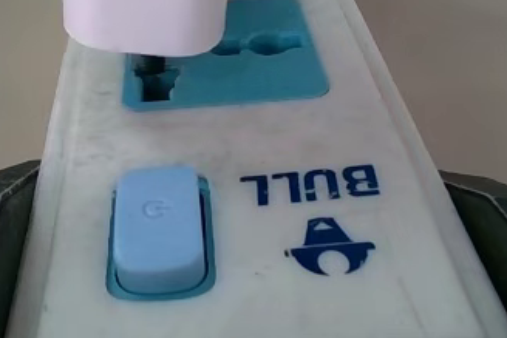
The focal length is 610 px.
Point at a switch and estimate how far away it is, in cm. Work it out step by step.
Position in the image: (156, 226)
Opposite edges: (113, 234), (203, 227)
Size in the image = sqrt((203 - 113)^2 + (234 - 227)^2) = 90 px
True size ≈ 1.0 cm
Depth = focal length * true size / size in the image = 610 * 1.0 / 90 = 6.8 cm
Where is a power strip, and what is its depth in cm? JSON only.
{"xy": [350, 297], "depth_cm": 6.7}
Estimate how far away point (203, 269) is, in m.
0.069
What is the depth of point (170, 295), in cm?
6.8
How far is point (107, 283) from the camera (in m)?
0.070
